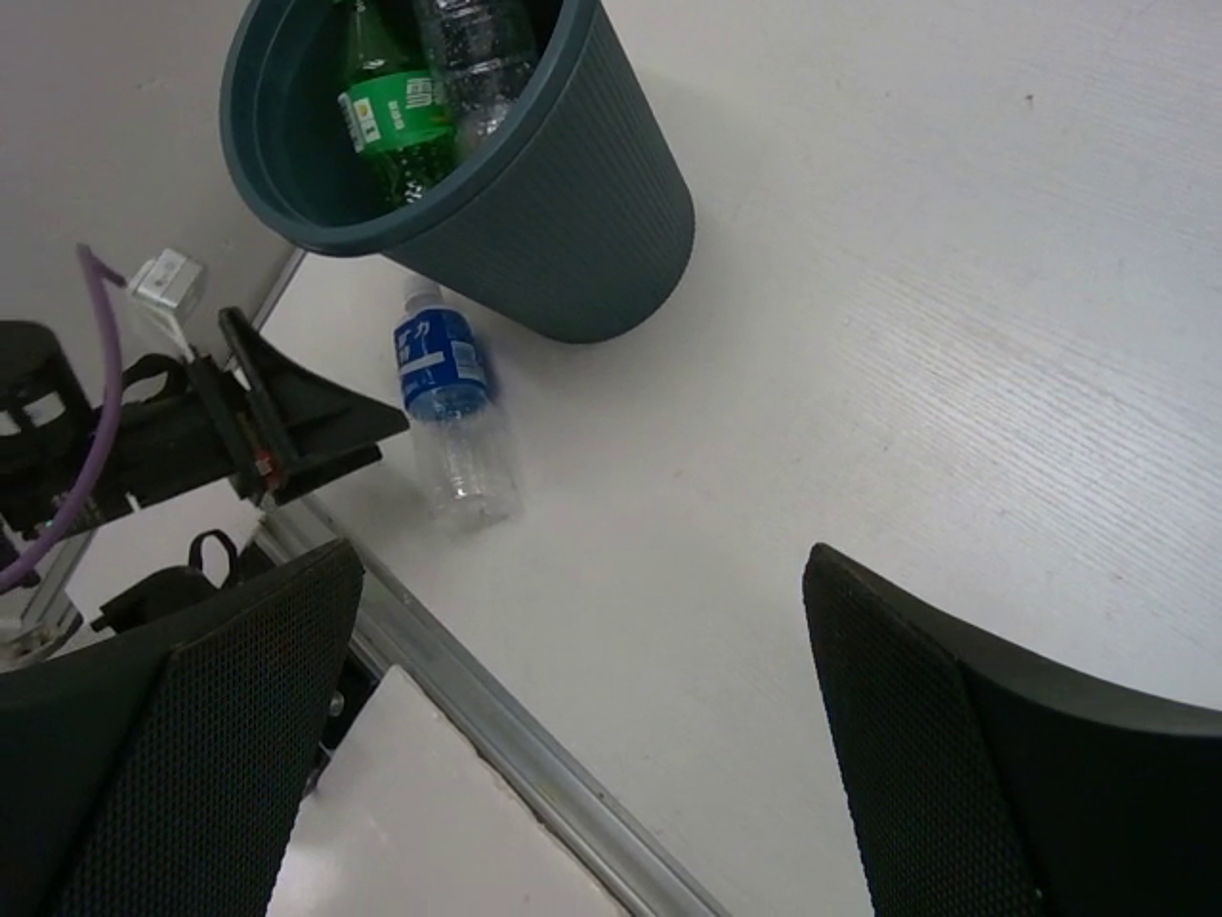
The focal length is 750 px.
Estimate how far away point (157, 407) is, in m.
0.426
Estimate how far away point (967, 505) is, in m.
0.446
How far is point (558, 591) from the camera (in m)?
0.549
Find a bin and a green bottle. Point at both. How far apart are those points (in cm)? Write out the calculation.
Bin: pixel (562, 228), depth ≈ 40.7 cm
Green bottle: pixel (401, 125), depth ≈ 42.5 cm
Offset across the image ≈ 11.4 cm
Depth offset = 42.5 − 40.7 = 1.8 cm
Distance = √(offset across the image² + depth offset²) = √(11.4² + 1.8²) = 11.5 cm
